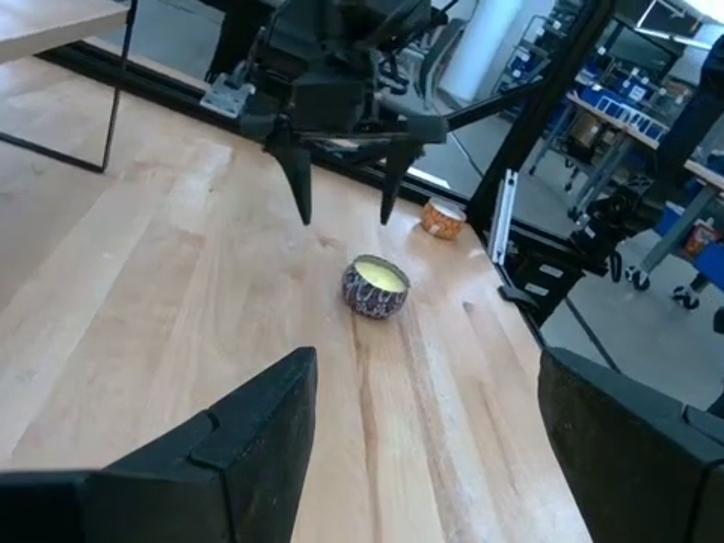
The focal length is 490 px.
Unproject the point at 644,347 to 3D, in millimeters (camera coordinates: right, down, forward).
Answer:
(1688, 454, 2839)

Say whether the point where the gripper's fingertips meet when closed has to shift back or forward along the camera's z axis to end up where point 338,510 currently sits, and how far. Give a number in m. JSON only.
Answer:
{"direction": "forward", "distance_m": 0.172}

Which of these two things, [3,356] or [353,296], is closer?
[3,356]

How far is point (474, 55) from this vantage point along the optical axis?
445.9cm

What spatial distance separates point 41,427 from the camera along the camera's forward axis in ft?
0.83

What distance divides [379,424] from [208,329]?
5.54 inches

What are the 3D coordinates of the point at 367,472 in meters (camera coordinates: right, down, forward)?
(0.003, 0.128, 0.309)

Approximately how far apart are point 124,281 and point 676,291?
417.1 cm

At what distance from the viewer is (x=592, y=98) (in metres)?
4.40

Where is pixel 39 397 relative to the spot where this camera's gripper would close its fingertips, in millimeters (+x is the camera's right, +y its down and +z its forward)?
(-187, 48, 156)

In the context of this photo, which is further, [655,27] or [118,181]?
[655,27]

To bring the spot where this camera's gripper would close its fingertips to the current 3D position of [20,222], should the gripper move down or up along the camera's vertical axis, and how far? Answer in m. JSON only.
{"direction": "up", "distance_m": 0.057}

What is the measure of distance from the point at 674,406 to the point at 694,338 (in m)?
3.98

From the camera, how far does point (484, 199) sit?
0.77 m

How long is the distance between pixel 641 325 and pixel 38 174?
3441mm

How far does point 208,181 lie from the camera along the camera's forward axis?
541mm

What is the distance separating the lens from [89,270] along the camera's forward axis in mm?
357

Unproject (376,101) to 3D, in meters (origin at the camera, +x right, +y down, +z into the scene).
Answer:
(0.012, -0.138, 0.397)

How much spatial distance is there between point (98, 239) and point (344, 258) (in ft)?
0.77

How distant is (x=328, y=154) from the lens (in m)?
0.72

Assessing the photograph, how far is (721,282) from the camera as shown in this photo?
3.25 meters

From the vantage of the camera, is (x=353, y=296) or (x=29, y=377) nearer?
(x=29, y=377)

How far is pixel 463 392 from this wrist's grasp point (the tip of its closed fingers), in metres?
0.33

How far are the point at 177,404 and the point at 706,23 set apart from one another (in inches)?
205.05

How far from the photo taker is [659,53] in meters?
4.19

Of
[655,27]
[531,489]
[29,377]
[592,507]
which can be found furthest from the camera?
[655,27]

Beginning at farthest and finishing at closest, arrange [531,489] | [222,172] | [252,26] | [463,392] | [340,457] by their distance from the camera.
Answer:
[252,26]
[222,172]
[463,392]
[531,489]
[340,457]
